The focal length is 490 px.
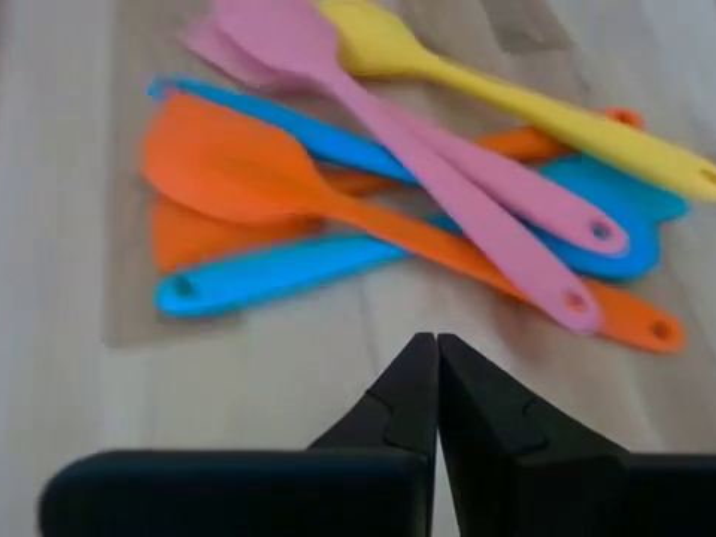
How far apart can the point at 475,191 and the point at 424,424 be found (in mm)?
119

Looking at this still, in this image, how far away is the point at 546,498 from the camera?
4.6 centimetres

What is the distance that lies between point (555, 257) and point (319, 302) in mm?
83

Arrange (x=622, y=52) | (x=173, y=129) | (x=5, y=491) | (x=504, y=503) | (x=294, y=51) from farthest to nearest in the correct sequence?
(x=622, y=52) → (x=294, y=51) → (x=173, y=129) → (x=5, y=491) → (x=504, y=503)

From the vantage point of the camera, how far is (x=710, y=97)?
222mm

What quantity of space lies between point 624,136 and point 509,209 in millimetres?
59

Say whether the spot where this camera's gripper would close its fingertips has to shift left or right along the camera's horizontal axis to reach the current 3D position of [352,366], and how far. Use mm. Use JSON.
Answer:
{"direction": "left", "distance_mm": 20}

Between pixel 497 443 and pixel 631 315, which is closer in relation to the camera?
pixel 497 443

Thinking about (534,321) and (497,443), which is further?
(534,321)

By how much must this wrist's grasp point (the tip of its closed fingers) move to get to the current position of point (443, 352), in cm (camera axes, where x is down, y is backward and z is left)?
(-0.4, 1.9, 0.3)

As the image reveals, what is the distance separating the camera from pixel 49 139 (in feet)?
0.668

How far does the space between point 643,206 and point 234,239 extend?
0.156 metres

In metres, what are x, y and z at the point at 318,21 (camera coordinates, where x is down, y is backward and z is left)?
(-0.111, -0.220, 0.017)

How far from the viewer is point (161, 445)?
0.507ft

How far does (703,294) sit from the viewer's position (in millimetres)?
179

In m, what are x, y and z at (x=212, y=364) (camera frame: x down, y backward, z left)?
(0.032, -0.166, 0.048)

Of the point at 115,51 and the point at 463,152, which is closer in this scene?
the point at 463,152

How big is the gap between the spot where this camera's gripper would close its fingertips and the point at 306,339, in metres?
0.072

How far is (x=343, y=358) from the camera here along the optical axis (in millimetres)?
167

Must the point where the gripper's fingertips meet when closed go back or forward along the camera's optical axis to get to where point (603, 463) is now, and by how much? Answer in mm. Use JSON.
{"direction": "back", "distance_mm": 73}

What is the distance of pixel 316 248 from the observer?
0.176 meters

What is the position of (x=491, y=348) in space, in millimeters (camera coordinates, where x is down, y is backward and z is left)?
(28, -169, -47)

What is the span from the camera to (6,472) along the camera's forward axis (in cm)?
15.2

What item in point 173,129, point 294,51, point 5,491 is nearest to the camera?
point 5,491

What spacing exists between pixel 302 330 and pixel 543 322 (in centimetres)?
8.7

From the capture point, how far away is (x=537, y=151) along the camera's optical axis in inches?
7.79

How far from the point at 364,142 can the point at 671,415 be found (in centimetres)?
14.7
